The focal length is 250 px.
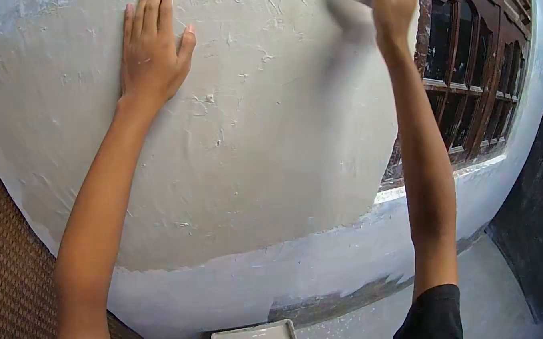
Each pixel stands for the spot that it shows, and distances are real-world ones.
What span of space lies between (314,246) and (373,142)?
1.126 ft

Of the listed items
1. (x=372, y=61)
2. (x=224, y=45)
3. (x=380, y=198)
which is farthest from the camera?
(x=380, y=198)

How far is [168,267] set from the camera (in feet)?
1.92

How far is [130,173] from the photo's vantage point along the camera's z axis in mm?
249

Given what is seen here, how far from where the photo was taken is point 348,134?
458mm

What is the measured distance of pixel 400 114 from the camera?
29.1 centimetres

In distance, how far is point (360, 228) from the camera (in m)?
0.69

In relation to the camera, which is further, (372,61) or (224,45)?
(372,61)

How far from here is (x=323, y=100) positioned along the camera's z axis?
40.4 cm

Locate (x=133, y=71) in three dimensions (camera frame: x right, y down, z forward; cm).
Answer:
(-16.3, -11.7, 24.3)

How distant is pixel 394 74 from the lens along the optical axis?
277 mm

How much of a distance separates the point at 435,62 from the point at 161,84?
61.4 cm

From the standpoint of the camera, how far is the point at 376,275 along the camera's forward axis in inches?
40.44

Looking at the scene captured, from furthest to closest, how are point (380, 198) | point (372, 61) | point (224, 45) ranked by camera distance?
point (380, 198)
point (372, 61)
point (224, 45)

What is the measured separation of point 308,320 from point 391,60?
146.0 cm

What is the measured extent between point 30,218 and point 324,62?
0.71 metres

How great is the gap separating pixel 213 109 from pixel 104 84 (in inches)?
6.79

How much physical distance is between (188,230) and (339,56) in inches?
17.98

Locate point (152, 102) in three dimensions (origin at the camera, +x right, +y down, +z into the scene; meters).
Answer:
(-0.138, -0.078, 0.256)

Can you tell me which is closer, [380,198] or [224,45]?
[224,45]

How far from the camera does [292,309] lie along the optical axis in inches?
40.42

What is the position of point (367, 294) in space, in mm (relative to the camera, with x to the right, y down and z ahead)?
(593, 740, 1242)
